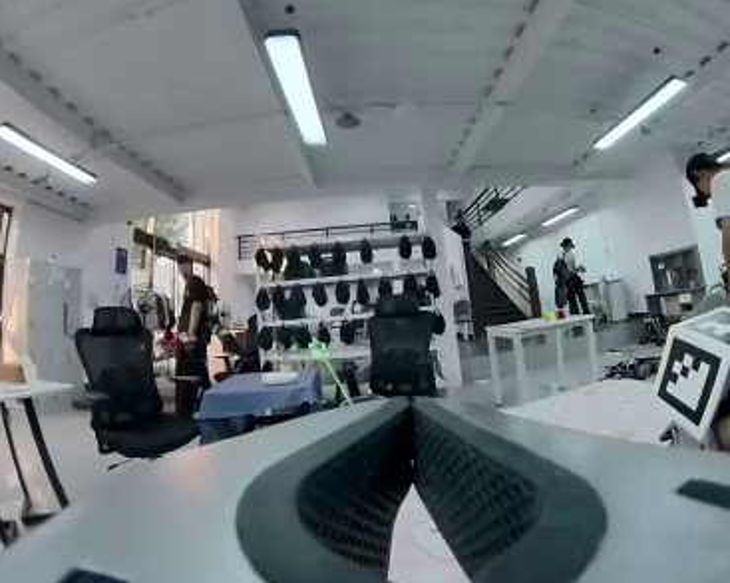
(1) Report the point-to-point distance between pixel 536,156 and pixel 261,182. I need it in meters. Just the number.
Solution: 3.82
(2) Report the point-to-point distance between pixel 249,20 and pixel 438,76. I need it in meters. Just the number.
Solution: 1.53
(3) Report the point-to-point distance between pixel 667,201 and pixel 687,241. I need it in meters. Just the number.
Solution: 0.68
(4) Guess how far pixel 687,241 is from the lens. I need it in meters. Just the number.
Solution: 2.81
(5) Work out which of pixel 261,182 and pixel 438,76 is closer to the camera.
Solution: pixel 438,76
